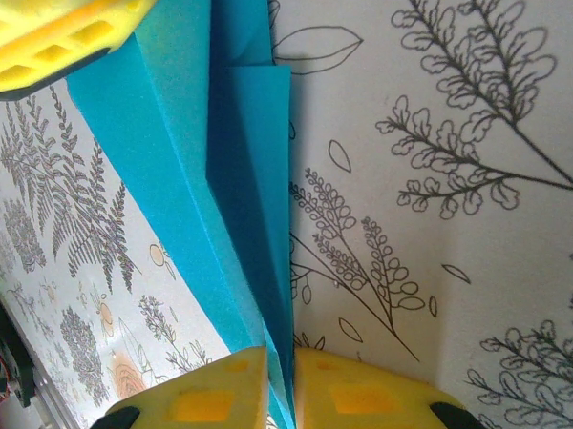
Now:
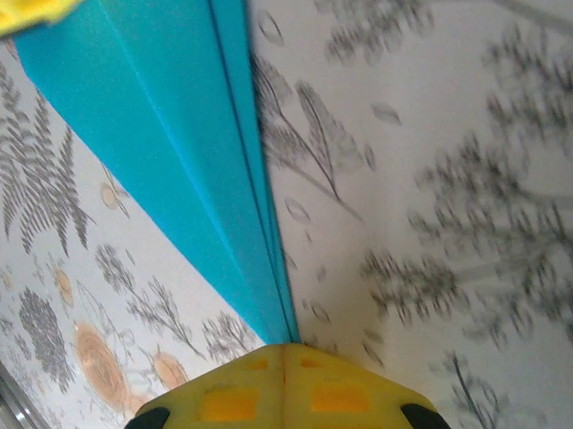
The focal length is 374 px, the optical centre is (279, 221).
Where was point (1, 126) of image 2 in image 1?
[57, 162]
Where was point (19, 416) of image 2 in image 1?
[53, 409]
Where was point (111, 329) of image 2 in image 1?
[148, 369]
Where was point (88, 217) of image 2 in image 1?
[134, 266]
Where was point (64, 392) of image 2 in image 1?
[97, 406]
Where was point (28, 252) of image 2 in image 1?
[73, 276]
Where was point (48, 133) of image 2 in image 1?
[101, 181]
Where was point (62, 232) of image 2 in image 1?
[108, 270]
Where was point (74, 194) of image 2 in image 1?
[122, 242]
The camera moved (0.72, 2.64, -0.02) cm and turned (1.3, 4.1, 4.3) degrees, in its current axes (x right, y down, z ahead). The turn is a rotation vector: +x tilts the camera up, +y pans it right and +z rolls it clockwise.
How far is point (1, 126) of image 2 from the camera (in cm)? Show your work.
Match in image 1: (57, 162)
Lens distortion: small
Without the rotation = (57, 162) rotated by (-1.3, -4.1, -4.3) degrees = (16, 187)
Parallax in y = 187 − 126 = 61 px
Pixels from centre = 187 − 221 = -34 px
Depth = (focal length × move down − pixels from centre × move ahead) ÷ parallax = (374 × 2.64 − (-34) × (-0.02)) ÷ 61 = (987.36 − 0.68) ÷ 61 = 986.68 ÷ 61 = 16.2 cm
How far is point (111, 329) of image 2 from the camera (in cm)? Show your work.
Match in image 1: (148, 369)
Lens distortion: small
Without the rotation = (148, 369) rotated by (-1.3, -4.1, -4.3) degrees = (128, 394)
Parallax in y = 394 − 329 = 65 px
Pixels from centre = 394 − 221 = 173 px
Depth = (focal length × move down − pixels from centre × move ahead) ÷ parallax = (374 × 2.64 − 173 × (-0.02)) ÷ 65 = (987.36 − (-3.46)) ÷ 65 = 990.82 ÷ 65 = 15.2 cm
